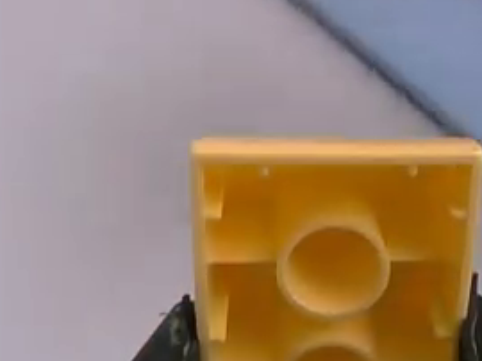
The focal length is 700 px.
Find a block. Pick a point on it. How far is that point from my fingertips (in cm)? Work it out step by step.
Where the fingertips would meet: pixel (306, 342), depth ≈ 9.5 cm
Block: pixel (332, 317), depth ≈ 7.8 cm
Ahead = object depth - fingertip depth = 7.8 - 9.5 = -1.7 cm
Right of the fingertips ≈ 0.3 cm
Down from the fingertips ≈ -0.9 cm
Distance = √(ahead² + right² + down²) = √((-1.7)² + 0.3² + (-0.9)²) = 1.9 cm
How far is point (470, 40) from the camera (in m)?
0.669
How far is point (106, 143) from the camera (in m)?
0.388
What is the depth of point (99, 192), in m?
0.365
